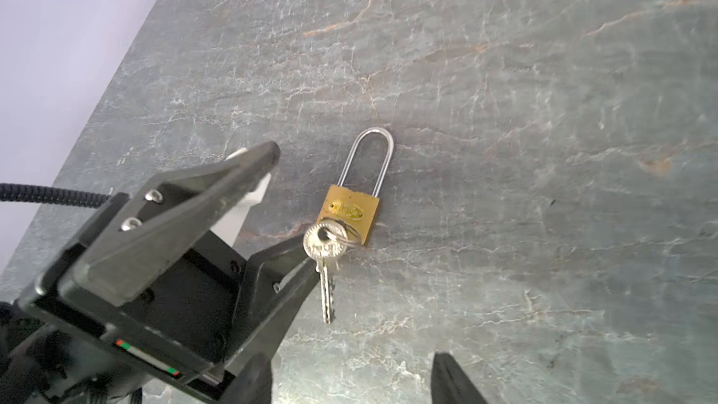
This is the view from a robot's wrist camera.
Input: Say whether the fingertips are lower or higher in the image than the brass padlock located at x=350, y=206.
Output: Lower
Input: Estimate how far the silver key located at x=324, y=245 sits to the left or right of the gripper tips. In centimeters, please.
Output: Left: 1.0 cm
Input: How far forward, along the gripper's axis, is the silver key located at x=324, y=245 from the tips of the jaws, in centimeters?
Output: 5.9 cm
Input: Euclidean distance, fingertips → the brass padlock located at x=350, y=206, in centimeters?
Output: 22.1 cm
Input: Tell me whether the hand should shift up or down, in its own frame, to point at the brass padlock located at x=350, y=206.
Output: Down
